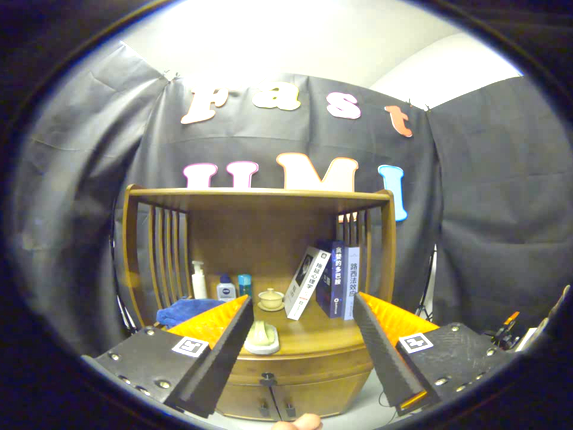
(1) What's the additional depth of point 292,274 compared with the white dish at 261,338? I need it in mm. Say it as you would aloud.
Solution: three hundred forty-four millimetres
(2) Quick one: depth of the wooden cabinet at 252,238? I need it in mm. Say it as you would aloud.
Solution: six hundred sixty-four millimetres
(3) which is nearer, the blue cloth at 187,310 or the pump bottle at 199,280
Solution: the blue cloth
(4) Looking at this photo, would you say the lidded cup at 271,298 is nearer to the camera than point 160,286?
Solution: no
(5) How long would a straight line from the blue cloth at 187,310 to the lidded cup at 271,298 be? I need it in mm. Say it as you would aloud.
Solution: two hundred fifty-three millimetres
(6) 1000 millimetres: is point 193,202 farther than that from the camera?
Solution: no
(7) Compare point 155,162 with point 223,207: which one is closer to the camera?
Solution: point 223,207
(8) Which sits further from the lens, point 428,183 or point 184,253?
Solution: point 428,183
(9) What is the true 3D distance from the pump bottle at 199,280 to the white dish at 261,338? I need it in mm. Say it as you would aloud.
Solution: three hundred thirty millimetres
